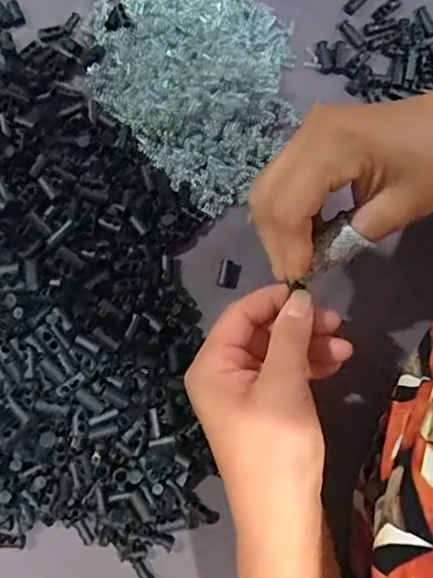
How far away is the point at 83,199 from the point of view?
34.1cm

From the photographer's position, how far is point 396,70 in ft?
1.291

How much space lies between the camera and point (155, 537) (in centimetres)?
32.0

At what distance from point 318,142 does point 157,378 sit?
17.7cm

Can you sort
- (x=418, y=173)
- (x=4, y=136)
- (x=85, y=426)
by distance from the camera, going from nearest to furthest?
(x=418, y=173) < (x=85, y=426) < (x=4, y=136)

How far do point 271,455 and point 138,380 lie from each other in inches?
4.35

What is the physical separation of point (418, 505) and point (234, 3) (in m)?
0.365

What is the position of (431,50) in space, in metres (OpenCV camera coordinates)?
(0.167, -0.185, 0.395)

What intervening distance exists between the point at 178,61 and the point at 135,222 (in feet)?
0.387

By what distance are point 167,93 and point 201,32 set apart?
6.1 cm

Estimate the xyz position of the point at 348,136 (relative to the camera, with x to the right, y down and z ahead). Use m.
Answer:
(0.060, -0.069, 0.232)

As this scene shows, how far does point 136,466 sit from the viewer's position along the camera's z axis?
0.323 metres

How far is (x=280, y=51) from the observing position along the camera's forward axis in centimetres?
39.3

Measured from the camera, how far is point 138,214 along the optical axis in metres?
0.354

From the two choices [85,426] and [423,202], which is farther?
[85,426]

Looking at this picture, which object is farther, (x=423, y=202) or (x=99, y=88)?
(x=99, y=88)

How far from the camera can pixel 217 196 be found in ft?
1.211

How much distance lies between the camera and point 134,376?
32.3cm

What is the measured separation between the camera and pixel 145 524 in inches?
12.53

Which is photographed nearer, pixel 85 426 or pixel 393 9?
pixel 85 426

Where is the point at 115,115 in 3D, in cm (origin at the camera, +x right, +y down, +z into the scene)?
(-7.2, -12.4, 37.1)

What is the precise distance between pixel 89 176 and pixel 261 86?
0.141m

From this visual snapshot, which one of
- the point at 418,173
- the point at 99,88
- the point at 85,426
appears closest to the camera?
the point at 418,173
